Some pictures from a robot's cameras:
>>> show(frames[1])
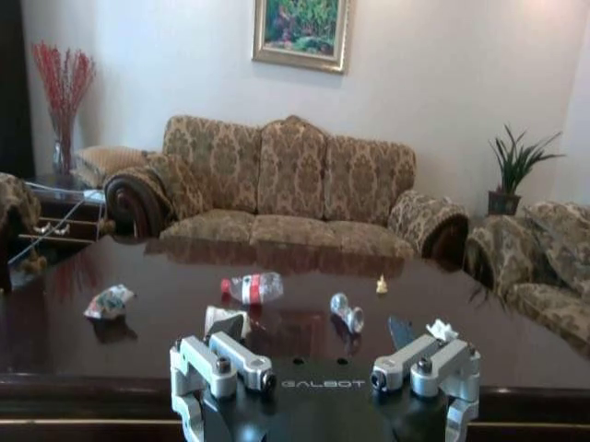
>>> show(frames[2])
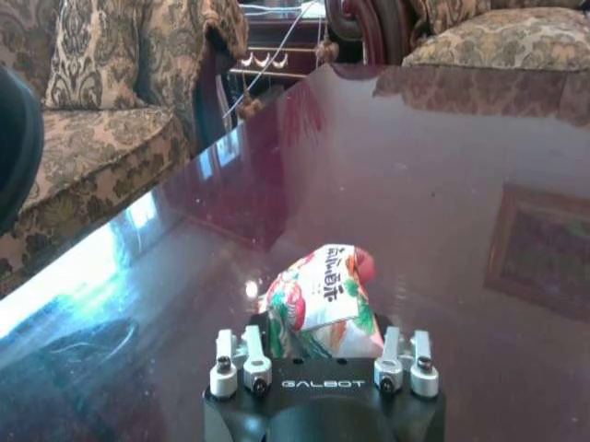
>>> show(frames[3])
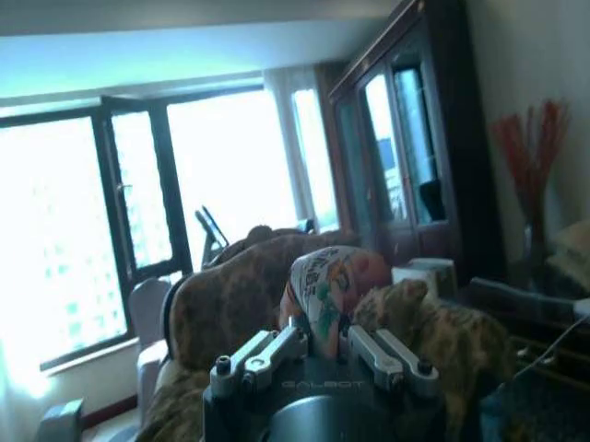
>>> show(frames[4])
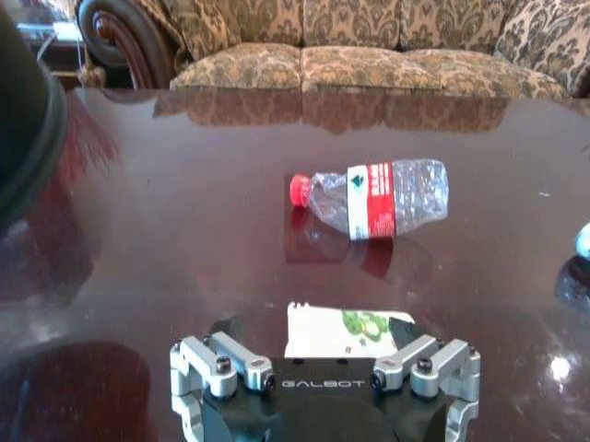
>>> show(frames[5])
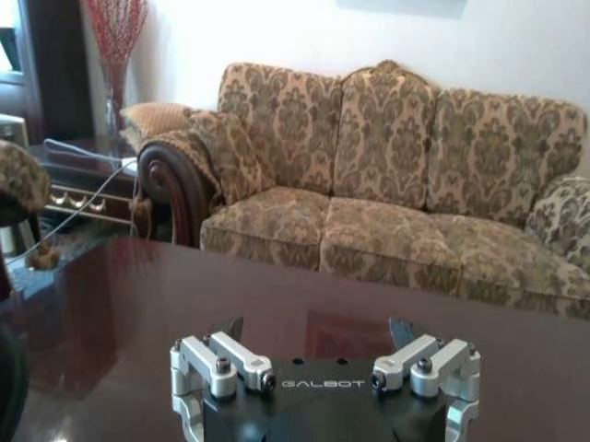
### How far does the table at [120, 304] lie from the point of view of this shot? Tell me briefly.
It's roughly 67 cm from the lens.

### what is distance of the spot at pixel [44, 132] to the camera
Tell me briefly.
About 196 cm.

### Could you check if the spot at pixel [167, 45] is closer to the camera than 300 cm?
Yes.

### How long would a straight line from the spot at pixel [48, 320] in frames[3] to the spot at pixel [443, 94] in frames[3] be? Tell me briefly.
Somewhere around 416 cm.

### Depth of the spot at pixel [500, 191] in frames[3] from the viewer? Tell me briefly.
Estimated at 220 cm.

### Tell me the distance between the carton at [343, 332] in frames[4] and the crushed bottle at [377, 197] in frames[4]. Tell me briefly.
Roughly 14 cm in a straight line.

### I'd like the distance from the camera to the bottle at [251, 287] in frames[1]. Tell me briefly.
I'd say 93 cm.

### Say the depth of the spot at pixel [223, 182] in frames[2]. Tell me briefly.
The depth is 42 cm.

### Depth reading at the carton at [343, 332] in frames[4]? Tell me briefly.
29 cm or so.

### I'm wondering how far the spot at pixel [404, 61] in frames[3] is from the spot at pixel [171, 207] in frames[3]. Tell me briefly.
About 270 cm apart.

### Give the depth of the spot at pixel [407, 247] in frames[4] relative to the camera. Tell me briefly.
39 cm, roughly.

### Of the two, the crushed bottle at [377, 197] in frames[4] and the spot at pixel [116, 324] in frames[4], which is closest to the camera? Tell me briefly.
The spot at pixel [116, 324] in frames[4] is closer.

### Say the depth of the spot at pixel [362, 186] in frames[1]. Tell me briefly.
About 243 cm from the camera.

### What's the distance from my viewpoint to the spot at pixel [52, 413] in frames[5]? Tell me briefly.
Close to 45 cm.

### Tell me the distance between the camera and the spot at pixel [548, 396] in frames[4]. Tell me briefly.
25 cm or so.

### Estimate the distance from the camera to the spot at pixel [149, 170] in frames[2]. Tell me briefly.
Looks like 80 cm.

